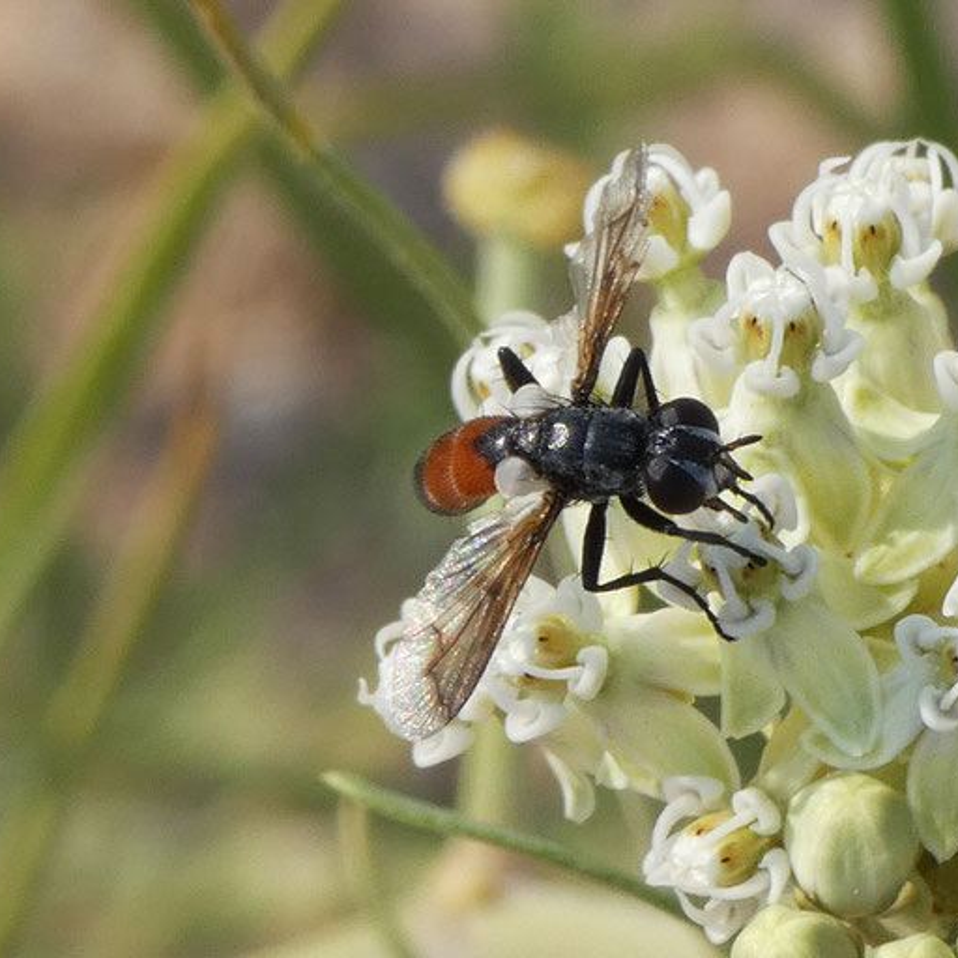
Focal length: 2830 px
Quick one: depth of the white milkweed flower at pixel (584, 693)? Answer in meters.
Approximately 0.08 meters.
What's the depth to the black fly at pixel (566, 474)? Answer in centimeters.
The camera is 9 centimeters from the black fly at pixel (566, 474).
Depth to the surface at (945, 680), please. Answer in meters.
Its depth is about 0.07 meters.
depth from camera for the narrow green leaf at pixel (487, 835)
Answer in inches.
Looks like 3 inches.
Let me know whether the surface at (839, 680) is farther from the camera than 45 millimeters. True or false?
true
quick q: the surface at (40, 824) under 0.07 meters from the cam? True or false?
false
